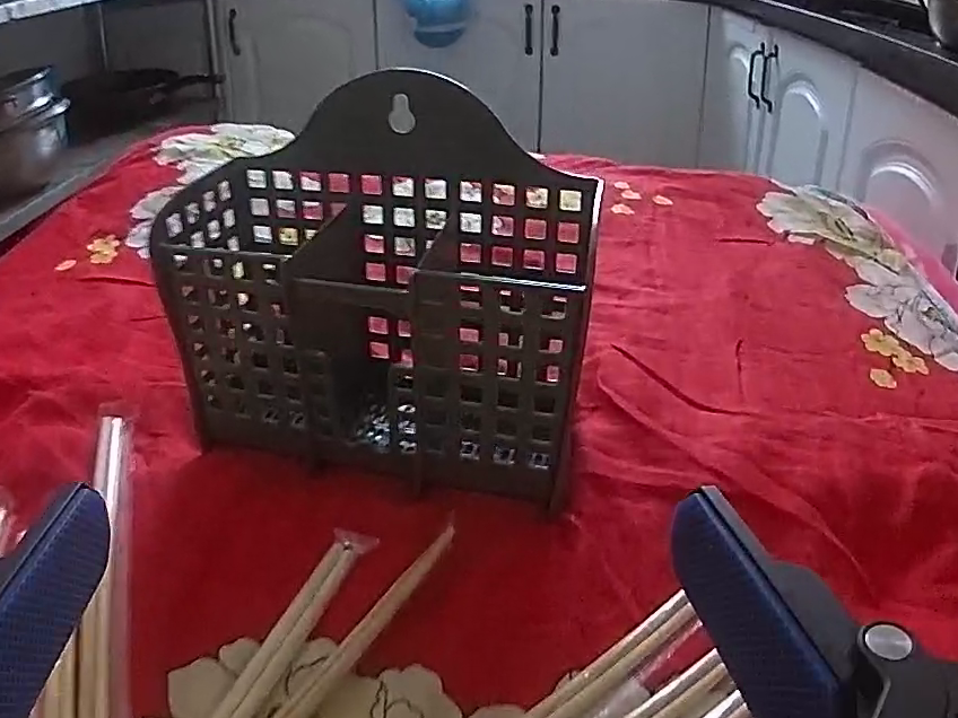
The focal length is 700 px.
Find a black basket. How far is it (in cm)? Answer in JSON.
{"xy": [375, 296], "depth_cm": 25.2}
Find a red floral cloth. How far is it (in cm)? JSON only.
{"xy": [777, 357], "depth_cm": 34.9}
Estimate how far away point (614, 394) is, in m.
0.325
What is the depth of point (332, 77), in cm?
170.8
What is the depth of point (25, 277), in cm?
48.3
